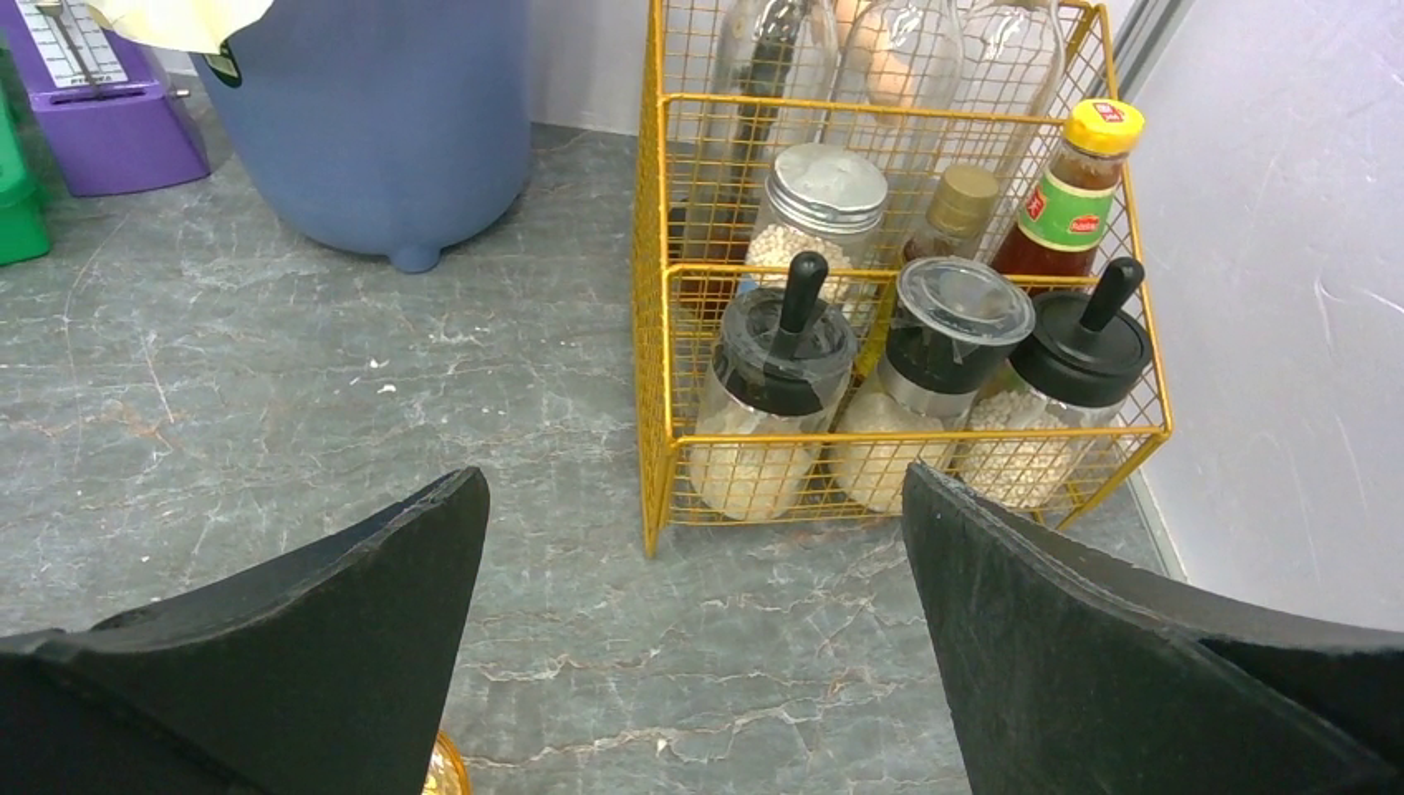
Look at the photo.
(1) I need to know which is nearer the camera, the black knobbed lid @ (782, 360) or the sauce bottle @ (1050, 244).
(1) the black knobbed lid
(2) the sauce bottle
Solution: (1) the black knobbed lid
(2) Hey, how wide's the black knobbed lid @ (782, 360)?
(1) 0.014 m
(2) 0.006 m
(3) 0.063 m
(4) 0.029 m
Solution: (3) 0.063 m
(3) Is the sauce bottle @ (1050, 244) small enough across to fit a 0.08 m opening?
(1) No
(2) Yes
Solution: (2) Yes
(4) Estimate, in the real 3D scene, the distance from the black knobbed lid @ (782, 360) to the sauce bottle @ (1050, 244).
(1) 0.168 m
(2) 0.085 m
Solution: (1) 0.168 m
